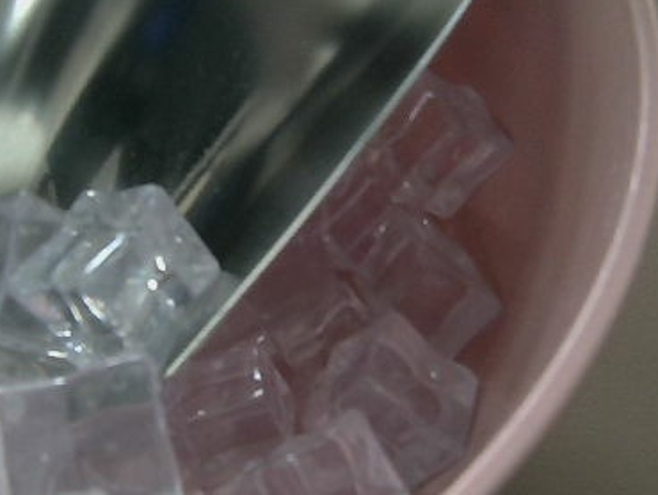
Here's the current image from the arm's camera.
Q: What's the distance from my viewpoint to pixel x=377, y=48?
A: From where the picture was taken, pixel x=377, y=48 is about 0.138 meters away.
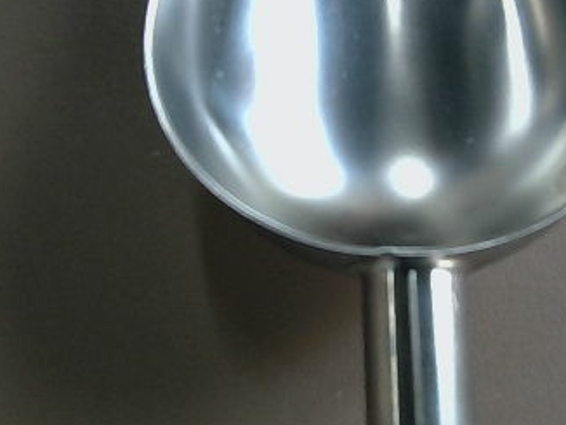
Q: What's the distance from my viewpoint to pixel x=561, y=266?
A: From where the picture was taken, pixel x=561, y=266 is about 0.178 meters away.
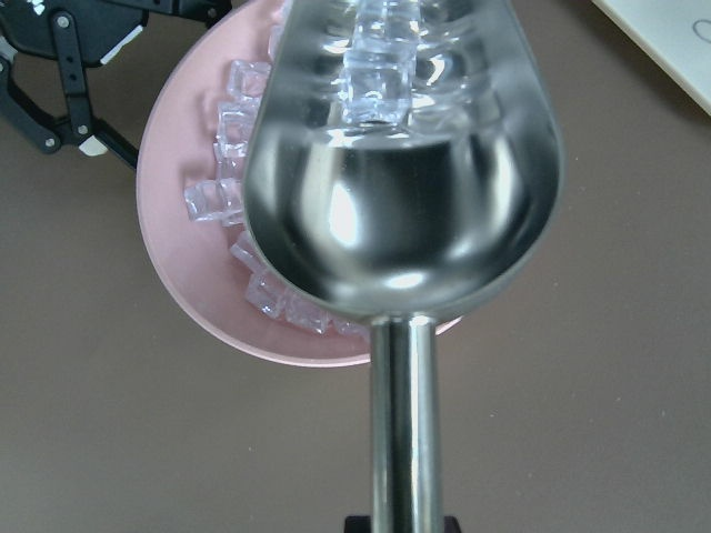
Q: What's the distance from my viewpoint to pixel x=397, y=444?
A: From where the picture was taken, pixel x=397, y=444 is about 0.096 meters away.
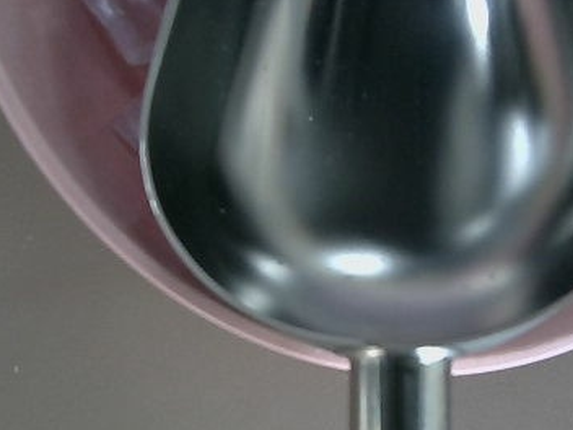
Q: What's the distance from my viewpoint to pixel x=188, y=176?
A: From where the picture was taken, pixel x=188, y=176 is about 0.155 meters away.
